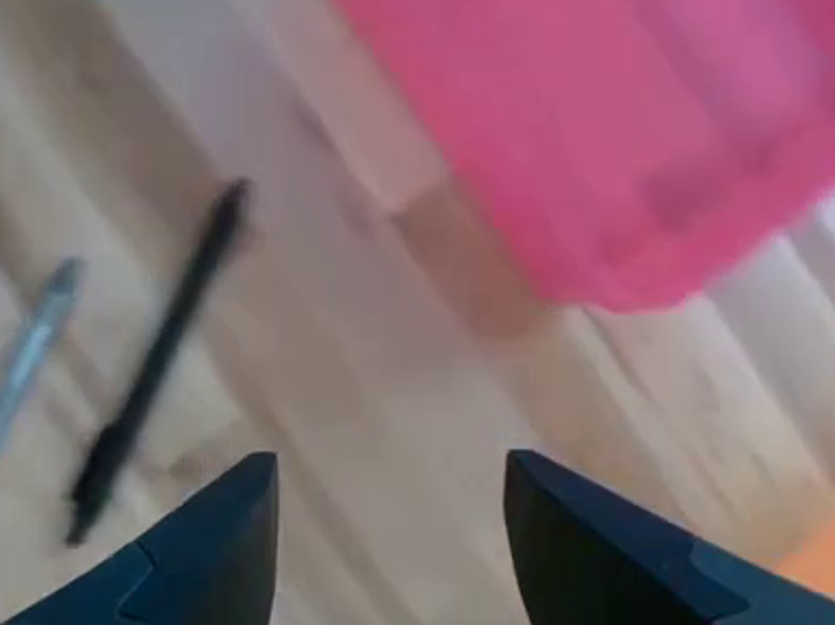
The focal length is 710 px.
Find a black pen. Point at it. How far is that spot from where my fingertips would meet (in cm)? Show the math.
Where the fingertips would meet: at (404, 480), depth ~ 10.9 cm
Black pen: at (111, 452), depth ~ 25.3 cm
Ahead = object depth - fingertip depth = 25.3 - 10.9 = 14.4 cm
Right of the fingertips ~ -9.1 cm
Down from the fingertips ~ 1.5 cm
Distance = sqrt(ahead**2 + right**2 + down**2) = sqrt(14.4**2 + (-9.1)**2 + 1.5**2) = 17.1 cm
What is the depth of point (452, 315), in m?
0.274
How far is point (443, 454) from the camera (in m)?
0.270
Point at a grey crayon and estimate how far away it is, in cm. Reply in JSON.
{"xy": [48, 317], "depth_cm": 25.5}
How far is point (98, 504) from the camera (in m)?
0.252
